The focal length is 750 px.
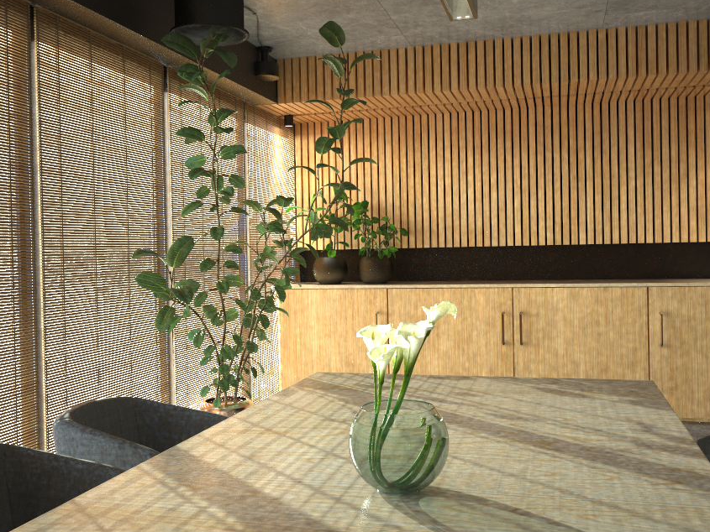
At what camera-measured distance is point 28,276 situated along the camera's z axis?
164 inches

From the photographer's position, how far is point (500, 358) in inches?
284

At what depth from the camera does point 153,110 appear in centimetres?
546

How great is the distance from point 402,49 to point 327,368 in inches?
128

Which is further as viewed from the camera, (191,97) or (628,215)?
(628,215)

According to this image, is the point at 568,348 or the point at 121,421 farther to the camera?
the point at 568,348

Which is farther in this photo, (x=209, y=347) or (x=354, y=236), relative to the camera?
(x=354, y=236)

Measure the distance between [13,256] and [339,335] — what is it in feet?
13.3

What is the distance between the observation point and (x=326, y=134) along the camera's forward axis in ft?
27.1

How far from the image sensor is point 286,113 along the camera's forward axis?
7718mm

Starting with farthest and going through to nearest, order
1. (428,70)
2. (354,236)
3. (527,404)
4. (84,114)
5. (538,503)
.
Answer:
(354,236), (428,70), (84,114), (527,404), (538,503)

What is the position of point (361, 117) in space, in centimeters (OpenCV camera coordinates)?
(7, -161, 800)

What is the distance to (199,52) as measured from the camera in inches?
223

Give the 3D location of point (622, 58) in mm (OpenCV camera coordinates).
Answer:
(2287, -1780, 6354)

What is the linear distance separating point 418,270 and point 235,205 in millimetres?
2351

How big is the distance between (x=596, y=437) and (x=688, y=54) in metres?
4.69

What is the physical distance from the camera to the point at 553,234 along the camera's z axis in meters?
7.84

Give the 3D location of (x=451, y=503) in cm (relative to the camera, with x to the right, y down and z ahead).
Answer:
(26, 65, 205)

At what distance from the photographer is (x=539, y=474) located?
2.29m

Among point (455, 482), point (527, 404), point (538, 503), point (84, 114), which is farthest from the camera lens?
point (84, 114)

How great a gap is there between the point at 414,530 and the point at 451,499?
9.9 inches

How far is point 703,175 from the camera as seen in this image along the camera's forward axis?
725cm

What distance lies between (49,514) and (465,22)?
520 centimetres
